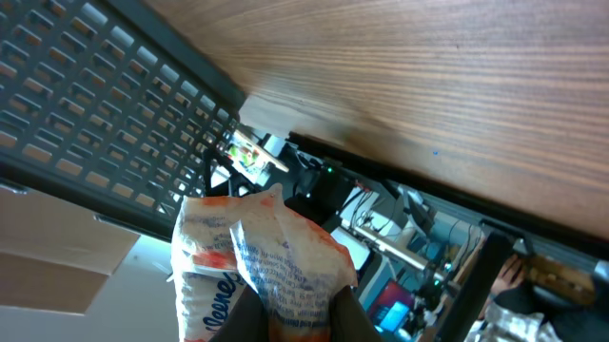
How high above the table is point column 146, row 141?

15.4 cm

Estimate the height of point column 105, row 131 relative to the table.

17.0 cm

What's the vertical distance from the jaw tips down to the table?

13.8 cm

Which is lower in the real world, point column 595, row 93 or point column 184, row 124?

point column 595, row 93

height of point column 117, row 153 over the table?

18.8 cm

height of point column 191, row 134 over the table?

11.0 cm

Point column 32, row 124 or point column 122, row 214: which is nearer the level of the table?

point column 32, row 124

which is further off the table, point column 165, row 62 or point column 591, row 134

point column 165, row 62

